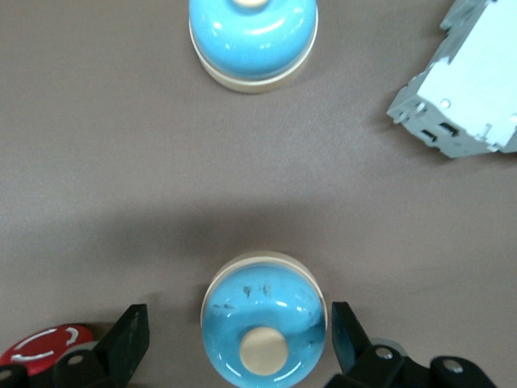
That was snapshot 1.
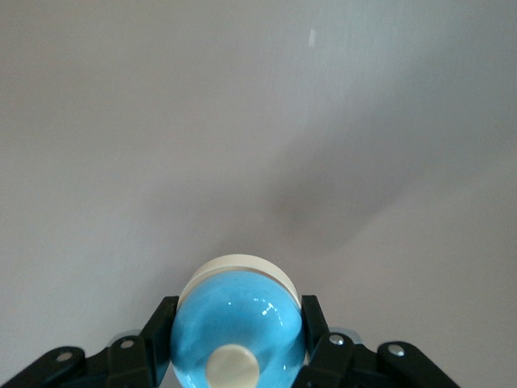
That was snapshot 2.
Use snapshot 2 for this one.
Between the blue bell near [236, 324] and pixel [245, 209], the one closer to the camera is the blue bell near [236, 324].
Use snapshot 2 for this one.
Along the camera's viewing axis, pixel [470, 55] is 23.1 cm out.
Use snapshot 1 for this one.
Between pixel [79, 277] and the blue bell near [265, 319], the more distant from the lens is pixel [79, 277].
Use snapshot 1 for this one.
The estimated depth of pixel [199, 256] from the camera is 16.7 cm.
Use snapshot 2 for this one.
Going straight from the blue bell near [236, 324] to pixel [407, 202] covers 18.8 cm.
